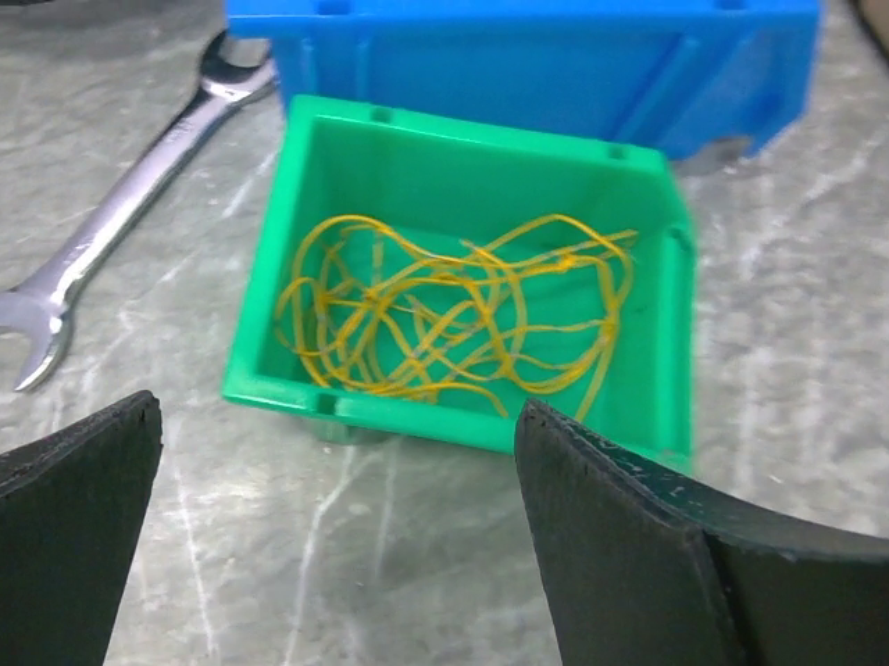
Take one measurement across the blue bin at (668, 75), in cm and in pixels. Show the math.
True size ≈ 21.2 cm
Opposite edges: (281, 79), (809, 79)
Apparent size = 809 - 281 = 528 px
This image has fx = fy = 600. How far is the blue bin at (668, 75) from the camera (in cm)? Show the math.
Distance from the camera = focal length × true size / apparent size = 600 × 21.2 / 528 = 24.1 cm
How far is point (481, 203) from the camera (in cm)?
26.0
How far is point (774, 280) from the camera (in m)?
0.294
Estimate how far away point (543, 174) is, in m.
0.232
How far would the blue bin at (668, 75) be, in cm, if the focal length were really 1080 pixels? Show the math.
Distance from the camera = focal length × true size / apparent size = 1080 × 21.2 / 528 = 43.4 cm
